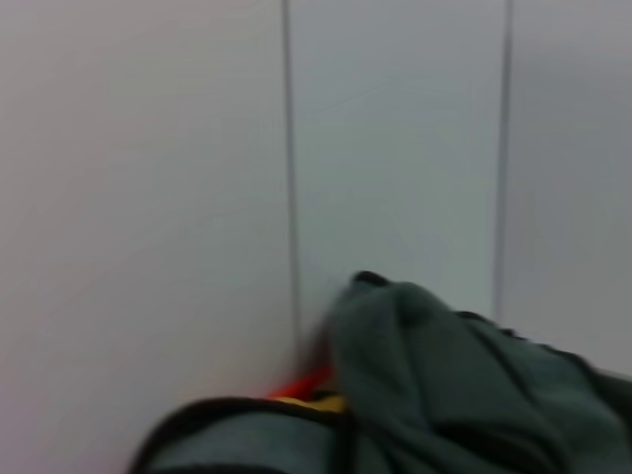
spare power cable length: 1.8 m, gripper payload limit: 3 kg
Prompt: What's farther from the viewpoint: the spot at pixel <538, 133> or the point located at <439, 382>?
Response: From the camera's viewpoint, the farther of the spot at pixel <538, 133> and the point located at <439, 382> is the spot at pixel <538, 133>.

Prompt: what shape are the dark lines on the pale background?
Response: They're thin, nearly straight vertical lines.

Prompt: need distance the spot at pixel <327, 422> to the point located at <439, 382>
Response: The vector from the spot at pixel <327, 422> to the point located at <439, 382> has a length of 10.4 cm.

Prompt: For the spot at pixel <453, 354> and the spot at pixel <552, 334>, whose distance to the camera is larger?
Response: Of the two, the spot at pixel <453, 354> and the spot at pixel <552, 334>, the farther is the spot at pixel <552, 334>.

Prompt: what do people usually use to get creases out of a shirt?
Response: an iron

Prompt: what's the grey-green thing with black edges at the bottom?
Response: It's a piece of soft, crumpled fabric, maybe a garment or a cloth.

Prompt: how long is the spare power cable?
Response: 1.8 m

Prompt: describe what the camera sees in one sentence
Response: A blurry view of crumpled grey-green fabric with black edging, with bits of red and yellow behind it, against pale panels with vertical seams.

